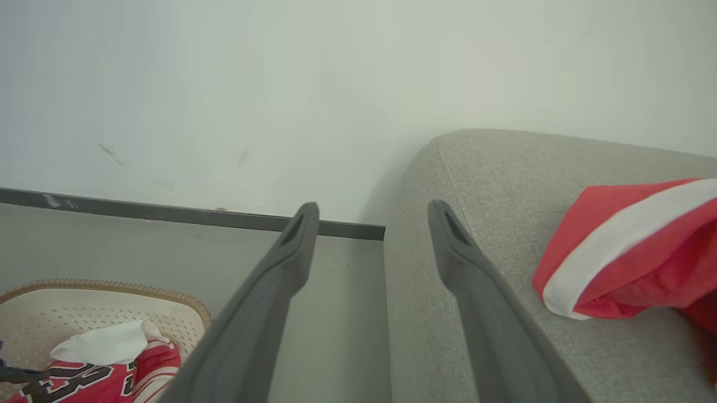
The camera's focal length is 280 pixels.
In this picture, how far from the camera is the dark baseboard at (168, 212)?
Approximately 0.603 meters

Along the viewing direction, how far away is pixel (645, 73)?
Approximately 0.384 meters

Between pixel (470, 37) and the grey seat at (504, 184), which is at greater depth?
Pixel (470, 37)

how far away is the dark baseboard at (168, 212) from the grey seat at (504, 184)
Approximately 0.657 meters

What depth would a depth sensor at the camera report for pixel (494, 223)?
Approximately 0.234 meters

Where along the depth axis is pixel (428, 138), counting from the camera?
Approximately 0.472 meters

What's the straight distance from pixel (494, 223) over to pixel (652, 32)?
Approximately 0.392 meters

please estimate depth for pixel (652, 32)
Approximately 0.349 meters

